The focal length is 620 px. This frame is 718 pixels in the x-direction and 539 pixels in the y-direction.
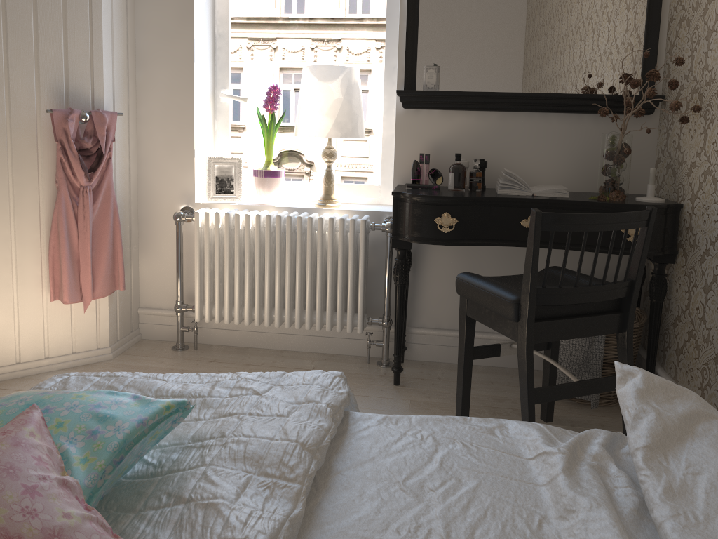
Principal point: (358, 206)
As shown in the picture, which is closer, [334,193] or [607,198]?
[607,198]

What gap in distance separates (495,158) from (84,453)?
220 cm

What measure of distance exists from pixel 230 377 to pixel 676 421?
0.86 meters

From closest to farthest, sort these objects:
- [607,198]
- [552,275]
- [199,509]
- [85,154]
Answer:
1. [199,509]
2. [552,275]
3. [607,198]
4. [85,154]

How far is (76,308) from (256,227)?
0.85m

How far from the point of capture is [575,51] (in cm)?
265

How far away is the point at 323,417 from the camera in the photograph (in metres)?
1.13

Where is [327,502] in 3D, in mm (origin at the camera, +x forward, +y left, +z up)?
(977, 49, -467)

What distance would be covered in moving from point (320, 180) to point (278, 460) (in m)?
2.22

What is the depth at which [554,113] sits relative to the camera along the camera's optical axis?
2695mm

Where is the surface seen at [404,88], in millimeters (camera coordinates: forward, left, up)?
(2748, -204, 525)

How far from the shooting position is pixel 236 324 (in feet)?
9.32

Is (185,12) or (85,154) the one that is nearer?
(85,154)

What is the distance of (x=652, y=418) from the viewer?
107 centimetres

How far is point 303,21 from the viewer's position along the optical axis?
3.05m

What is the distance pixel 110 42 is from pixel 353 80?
108cm

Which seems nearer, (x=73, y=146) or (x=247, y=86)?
(x=73, y=146)

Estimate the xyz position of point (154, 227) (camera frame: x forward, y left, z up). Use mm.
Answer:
(3012, 995, -100)

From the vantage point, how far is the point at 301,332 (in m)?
2.96

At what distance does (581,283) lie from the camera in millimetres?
2070

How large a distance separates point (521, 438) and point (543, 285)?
69cm

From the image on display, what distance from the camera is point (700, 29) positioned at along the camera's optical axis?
2.25 metres

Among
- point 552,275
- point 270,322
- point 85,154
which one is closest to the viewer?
point 552,275
